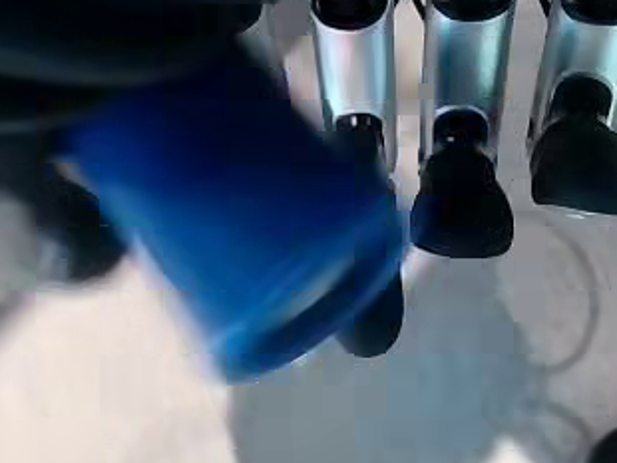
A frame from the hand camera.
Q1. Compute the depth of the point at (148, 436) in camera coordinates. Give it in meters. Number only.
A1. 0.403

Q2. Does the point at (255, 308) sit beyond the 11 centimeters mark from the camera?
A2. No

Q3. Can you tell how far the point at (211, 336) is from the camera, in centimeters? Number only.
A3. 8.3

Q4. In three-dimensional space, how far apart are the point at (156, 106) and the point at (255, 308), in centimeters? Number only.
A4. 3.2

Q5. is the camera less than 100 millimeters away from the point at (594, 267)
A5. No

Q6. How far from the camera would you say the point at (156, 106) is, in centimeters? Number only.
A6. 8.9

